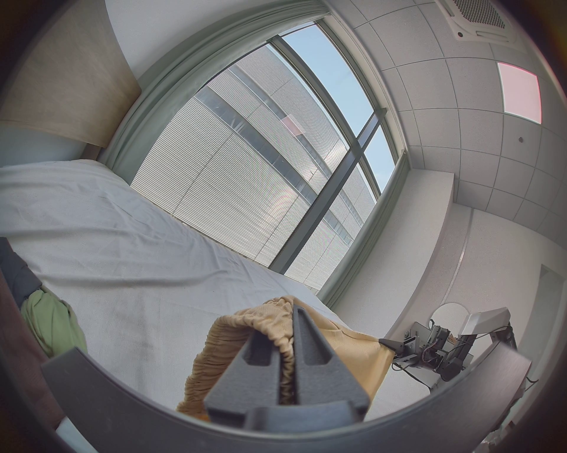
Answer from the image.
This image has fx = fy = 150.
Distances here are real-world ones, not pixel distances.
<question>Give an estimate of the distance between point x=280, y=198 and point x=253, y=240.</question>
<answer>0.43 metres</answer>
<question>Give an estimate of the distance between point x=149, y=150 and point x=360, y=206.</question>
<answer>2.16 metres</answer>
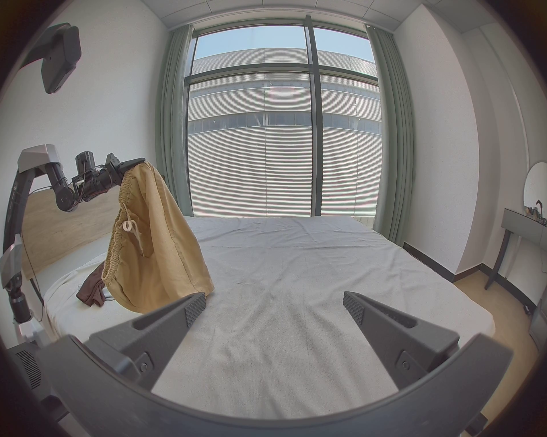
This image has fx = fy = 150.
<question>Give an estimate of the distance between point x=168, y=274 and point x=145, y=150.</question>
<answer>1.59 metres</answer>
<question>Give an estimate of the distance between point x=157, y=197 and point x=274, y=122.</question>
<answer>1.46 metres</answer>
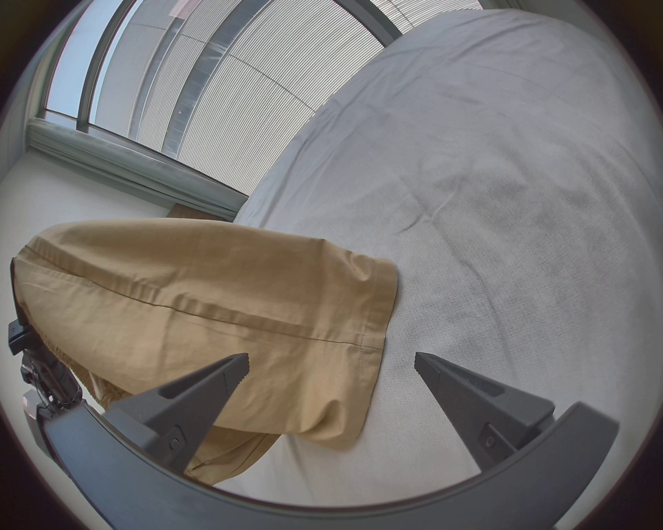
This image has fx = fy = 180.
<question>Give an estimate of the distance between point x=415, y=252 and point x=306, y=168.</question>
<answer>0.43 metres</answer>
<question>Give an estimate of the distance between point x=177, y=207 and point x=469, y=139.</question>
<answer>1.56 metres</answer>
